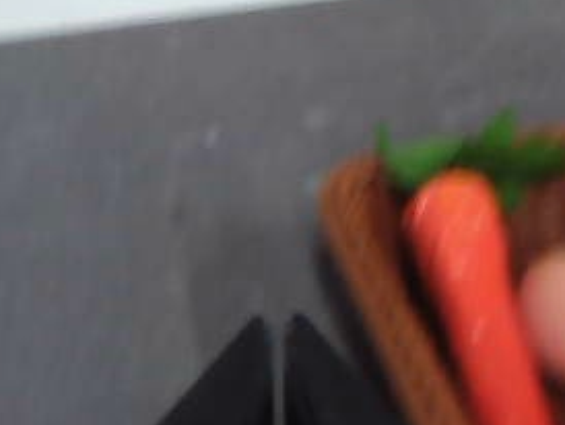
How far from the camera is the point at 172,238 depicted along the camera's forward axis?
1.623 ft

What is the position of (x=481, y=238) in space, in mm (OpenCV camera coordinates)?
(78, 10, 372)

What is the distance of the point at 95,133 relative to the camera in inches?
23.36

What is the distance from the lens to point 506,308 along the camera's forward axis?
0.36 meters

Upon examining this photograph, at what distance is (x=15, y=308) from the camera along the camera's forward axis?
0.46 metres

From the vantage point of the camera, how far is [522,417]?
0.33 m

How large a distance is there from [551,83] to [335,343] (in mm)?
276

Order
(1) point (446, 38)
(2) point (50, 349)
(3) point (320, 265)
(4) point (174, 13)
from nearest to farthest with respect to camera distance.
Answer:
(2) point (50, 349) → (3) point (320, 265) → (1) point (446, 38) → (4) point (174, 13)

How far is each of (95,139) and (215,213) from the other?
120 millimetres

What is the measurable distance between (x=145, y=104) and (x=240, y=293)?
214mm

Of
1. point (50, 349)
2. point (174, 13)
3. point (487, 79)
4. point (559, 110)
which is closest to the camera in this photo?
point (50, 349)

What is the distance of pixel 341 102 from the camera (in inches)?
23.84

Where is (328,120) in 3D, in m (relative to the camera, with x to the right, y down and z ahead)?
(0.029, -0.058, 0.586)

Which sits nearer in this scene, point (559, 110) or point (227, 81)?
point (559, 110)

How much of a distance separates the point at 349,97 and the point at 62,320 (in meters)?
0.25

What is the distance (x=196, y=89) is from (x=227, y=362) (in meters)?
0.54

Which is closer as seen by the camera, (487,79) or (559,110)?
(559,110)

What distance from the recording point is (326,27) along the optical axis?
0.71 metres

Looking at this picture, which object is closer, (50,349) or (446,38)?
(50,349)

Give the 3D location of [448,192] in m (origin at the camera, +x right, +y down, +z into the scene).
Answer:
(0.068, -0.008, 0.383)

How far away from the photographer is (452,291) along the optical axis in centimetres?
36.2

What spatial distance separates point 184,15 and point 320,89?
6.72 inches

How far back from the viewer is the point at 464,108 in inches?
23.06
